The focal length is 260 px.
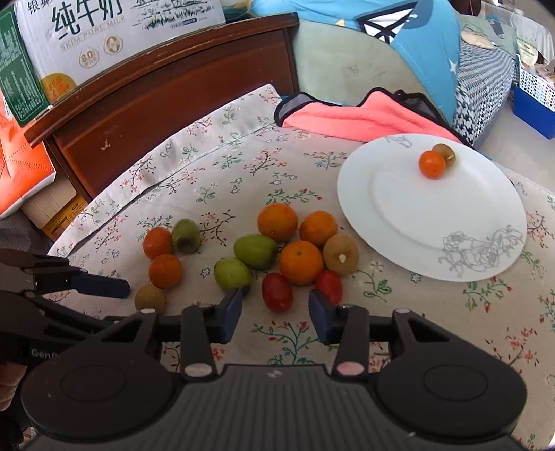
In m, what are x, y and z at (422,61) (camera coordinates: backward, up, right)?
(-0.257, 0.240, 0.208)

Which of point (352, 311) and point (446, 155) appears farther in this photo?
point (446, 155)

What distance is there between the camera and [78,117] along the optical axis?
25.0 centimetres

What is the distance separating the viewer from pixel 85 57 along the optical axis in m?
0.22

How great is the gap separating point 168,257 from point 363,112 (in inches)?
11.50

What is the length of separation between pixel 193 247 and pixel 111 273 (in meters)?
0.11

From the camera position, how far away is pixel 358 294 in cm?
17.5

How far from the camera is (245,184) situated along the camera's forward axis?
286mm

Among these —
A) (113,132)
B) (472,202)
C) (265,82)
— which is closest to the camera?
(472,202)

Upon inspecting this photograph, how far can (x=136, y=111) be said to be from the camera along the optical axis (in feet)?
1.01

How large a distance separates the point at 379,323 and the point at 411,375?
3.5cm

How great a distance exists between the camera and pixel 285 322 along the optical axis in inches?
6.85

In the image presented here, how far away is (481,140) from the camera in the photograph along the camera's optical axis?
619 mm

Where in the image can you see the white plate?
(399, 215)

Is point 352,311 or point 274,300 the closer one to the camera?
point 352,311

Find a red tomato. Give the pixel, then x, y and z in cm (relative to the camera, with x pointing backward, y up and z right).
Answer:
[276, 292], at (-17.5, -4.1, 0.2)

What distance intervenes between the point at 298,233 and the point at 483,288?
0.552ft

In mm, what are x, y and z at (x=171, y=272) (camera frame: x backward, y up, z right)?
(-202, -32, -85)

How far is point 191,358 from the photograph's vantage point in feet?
0.20
